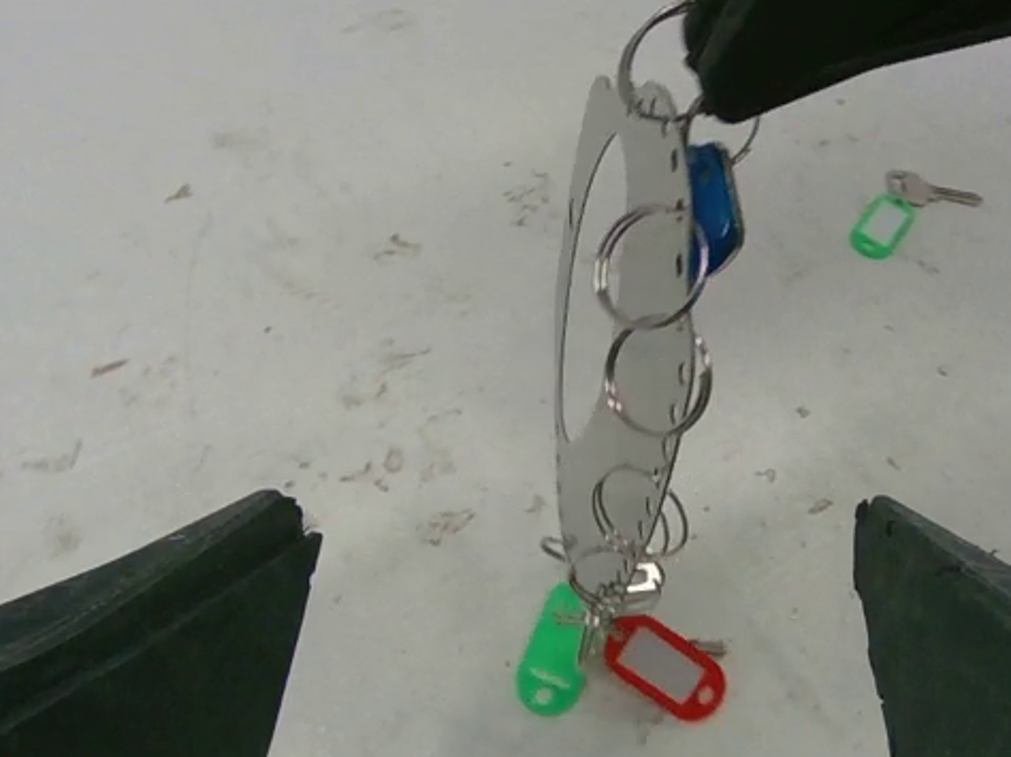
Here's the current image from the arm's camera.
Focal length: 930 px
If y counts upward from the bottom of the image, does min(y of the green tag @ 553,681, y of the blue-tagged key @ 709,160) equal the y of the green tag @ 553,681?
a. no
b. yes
b. yes
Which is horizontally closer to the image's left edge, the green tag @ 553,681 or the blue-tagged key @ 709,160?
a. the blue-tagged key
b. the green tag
b. the green tag
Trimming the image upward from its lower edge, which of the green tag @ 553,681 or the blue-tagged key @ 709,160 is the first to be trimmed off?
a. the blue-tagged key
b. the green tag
b. the green tag
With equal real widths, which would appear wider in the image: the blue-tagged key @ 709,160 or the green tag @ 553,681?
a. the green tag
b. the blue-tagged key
b. the blue-tagged key
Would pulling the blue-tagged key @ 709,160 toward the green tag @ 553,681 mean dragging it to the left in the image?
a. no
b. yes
b. yes
